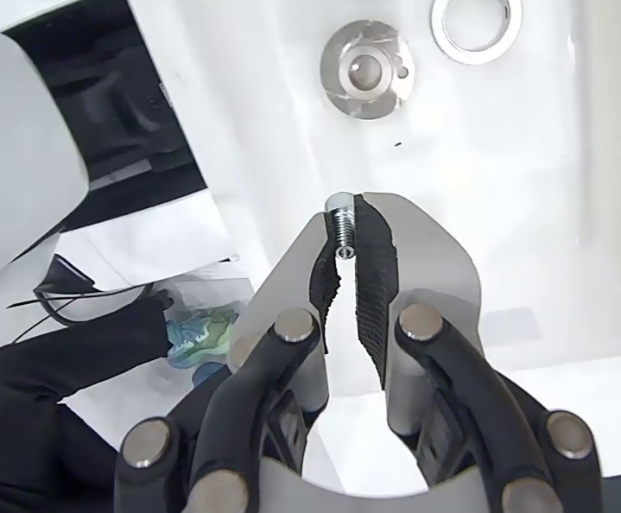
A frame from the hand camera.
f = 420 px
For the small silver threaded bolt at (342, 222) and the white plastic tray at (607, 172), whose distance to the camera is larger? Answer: the white plastic tray
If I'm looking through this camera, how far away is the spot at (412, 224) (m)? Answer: roughly 0.107 metres
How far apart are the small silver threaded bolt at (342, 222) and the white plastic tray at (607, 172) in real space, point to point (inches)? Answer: roughly 8.5 inches
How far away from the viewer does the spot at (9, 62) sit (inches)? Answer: roughly 12.7 inches
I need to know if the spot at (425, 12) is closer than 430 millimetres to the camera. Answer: yes
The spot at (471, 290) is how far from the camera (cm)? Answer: roughly 9.3 centimetres
